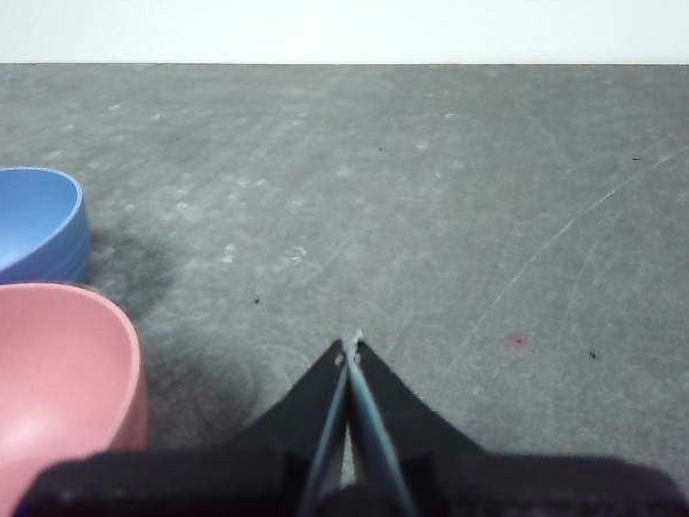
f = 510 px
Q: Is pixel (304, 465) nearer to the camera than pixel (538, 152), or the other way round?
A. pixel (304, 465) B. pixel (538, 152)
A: A
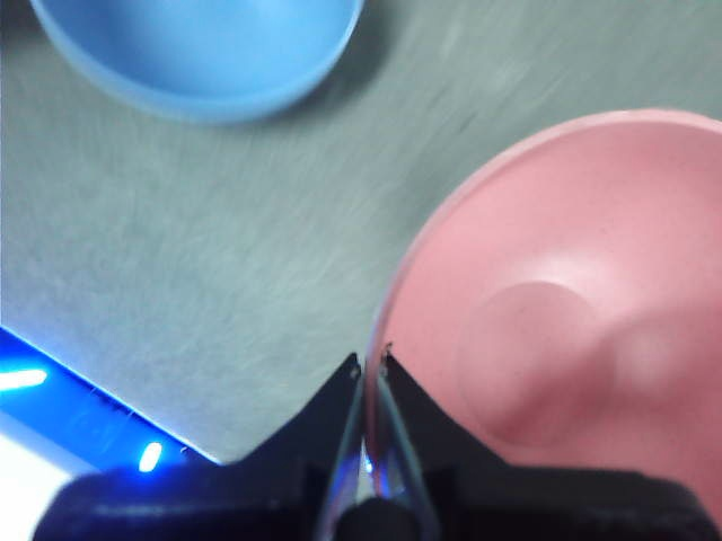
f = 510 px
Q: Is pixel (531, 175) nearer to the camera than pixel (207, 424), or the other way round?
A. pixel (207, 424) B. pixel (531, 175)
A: B
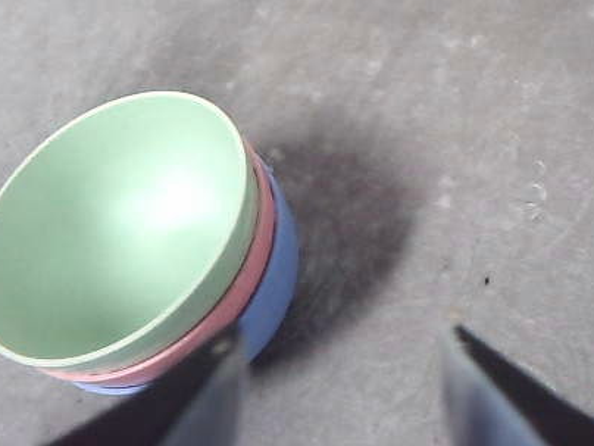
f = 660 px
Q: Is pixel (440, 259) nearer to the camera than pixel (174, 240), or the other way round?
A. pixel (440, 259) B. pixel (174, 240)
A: A
